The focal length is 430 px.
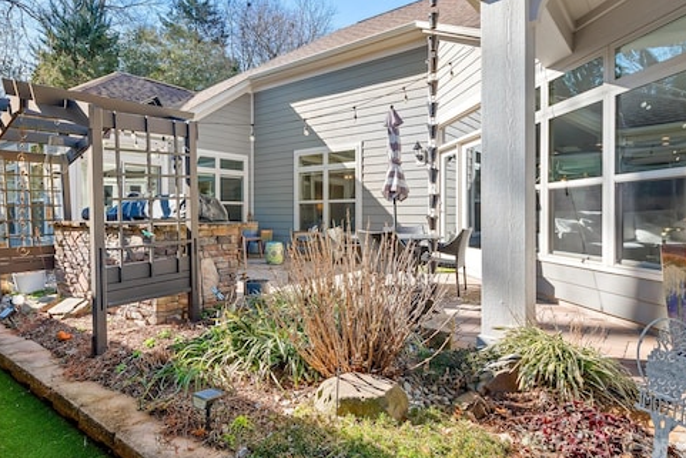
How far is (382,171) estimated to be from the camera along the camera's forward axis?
8.27 m

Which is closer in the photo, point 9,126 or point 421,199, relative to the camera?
point 9,126

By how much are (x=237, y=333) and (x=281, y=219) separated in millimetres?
6775

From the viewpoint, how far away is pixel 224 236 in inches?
185

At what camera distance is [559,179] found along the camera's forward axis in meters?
4.77

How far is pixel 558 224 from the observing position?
191 inches

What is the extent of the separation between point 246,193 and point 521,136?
812 centimetres

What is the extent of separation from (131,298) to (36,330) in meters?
1.28

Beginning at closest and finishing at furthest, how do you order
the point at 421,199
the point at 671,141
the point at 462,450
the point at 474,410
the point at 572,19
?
the point at 462,450, the point at 474,410, the point at 671,141, the point at 572,19, the point at 421,199

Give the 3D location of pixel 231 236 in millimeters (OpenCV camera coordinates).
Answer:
(-1259, 75, 4774)

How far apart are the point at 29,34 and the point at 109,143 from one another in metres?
10.2

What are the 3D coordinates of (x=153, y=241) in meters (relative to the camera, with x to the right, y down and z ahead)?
(-1.71, 0.11, 3.78)

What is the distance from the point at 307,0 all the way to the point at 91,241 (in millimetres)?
18257

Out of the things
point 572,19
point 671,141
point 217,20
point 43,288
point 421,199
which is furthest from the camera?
point 217,20

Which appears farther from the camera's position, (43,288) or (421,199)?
(421,199)

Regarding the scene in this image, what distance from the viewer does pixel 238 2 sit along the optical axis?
19.4 m

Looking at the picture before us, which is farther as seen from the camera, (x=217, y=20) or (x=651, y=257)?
(x=217, y=20)

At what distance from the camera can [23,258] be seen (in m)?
5.10

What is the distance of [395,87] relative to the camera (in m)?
7.99

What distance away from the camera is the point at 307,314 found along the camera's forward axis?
2.53 m

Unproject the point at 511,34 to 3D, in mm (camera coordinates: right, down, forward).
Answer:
(1133, -1318, 2946)

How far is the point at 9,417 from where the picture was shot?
262cm

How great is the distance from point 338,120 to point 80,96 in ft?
19.2
